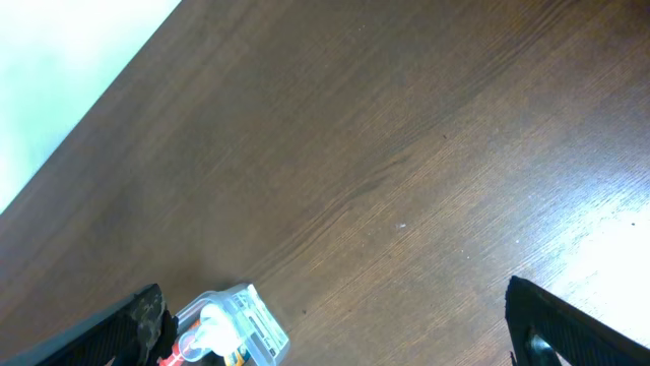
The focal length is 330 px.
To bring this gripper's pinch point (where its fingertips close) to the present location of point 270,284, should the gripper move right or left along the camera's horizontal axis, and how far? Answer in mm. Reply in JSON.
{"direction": "left", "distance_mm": 72}

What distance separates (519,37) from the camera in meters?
0.40

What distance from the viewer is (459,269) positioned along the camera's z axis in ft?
1.33

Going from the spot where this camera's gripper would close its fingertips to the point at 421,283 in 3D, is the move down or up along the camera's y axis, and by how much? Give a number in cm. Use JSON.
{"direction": "down", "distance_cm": 9.3}

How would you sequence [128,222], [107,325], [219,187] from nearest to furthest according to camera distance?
[107,325] < [219,187] < [128,222]

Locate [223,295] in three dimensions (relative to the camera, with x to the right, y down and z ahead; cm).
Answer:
(-11.9, 13.8, 39.8)

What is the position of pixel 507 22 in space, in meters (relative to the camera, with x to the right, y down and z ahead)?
(0.227, -0.195, 0.401)

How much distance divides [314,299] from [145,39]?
484 mm

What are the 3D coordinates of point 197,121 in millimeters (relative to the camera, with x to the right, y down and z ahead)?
(-189, -92, 500)

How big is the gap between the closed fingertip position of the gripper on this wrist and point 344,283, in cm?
35.9

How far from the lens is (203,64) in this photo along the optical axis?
0.50m

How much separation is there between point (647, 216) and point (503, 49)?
24.5 cm

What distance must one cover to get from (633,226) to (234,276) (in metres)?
0.49

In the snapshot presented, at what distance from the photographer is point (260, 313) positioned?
427 millimetres

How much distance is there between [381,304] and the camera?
42.6 cm

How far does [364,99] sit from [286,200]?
6.84 inches

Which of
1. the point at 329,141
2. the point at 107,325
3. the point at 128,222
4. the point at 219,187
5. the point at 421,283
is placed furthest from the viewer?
the point at 128,222

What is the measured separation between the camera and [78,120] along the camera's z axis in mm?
557

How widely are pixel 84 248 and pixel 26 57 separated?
0.977 ft

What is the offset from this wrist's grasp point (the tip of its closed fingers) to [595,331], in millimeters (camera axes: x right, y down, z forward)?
(54, -5, -31)

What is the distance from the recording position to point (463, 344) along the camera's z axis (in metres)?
0.40

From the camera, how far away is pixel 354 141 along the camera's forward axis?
44.1 centimetres

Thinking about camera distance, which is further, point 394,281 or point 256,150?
point 256,150

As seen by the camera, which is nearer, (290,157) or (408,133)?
(408,133)

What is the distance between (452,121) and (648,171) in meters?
0.21

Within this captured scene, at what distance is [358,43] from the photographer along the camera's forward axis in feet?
1.46

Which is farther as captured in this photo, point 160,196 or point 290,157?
point 160,196
